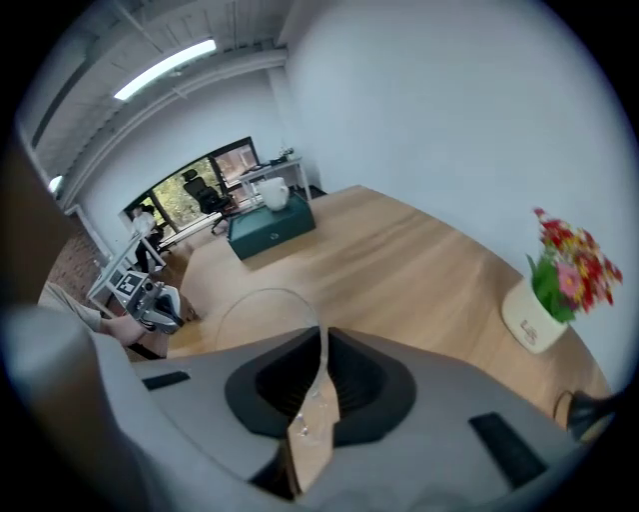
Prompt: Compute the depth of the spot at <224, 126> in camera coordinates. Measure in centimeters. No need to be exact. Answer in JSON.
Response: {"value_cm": 204}

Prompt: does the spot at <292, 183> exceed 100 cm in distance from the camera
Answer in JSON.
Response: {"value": true}

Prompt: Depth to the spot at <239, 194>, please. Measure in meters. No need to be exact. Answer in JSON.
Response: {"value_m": 3.02}

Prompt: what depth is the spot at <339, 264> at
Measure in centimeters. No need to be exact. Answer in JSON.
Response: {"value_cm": 33}

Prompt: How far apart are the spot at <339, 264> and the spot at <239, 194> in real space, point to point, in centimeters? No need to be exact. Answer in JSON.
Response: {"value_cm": 354}

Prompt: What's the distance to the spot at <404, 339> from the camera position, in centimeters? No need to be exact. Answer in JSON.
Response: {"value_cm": 20}

